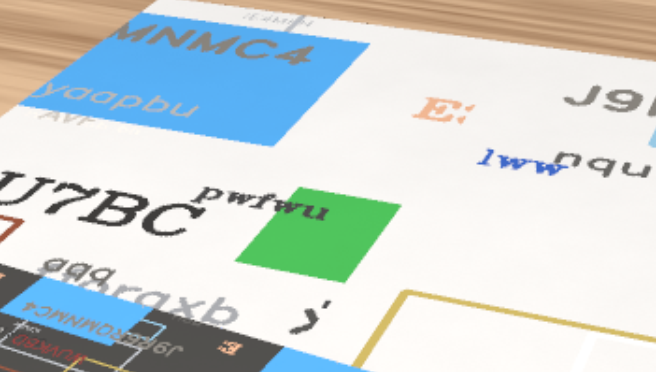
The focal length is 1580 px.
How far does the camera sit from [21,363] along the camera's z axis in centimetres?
29.3

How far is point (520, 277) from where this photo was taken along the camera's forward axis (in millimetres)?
407

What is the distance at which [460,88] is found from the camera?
511 millimetres

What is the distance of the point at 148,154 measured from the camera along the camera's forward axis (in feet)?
1.550
